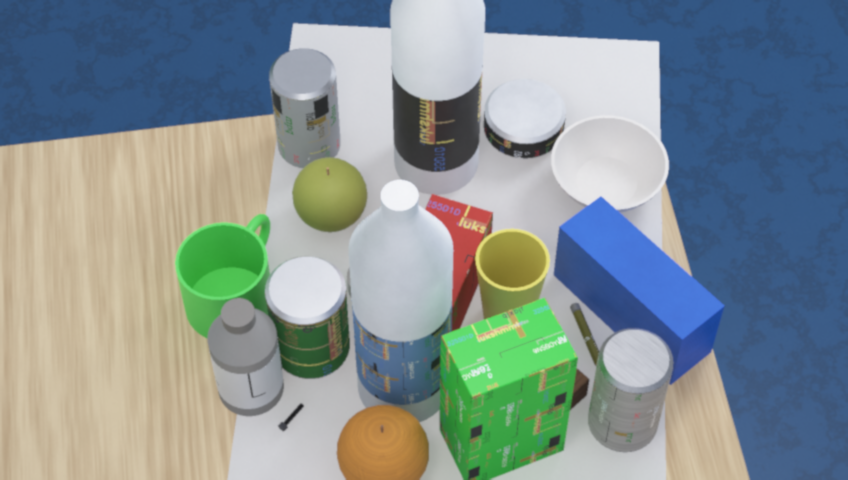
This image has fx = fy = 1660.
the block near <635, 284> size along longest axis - 0.6 feet
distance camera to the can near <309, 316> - 4.9 feet
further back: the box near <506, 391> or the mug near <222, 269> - The mug
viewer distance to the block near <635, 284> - 5.1 feet
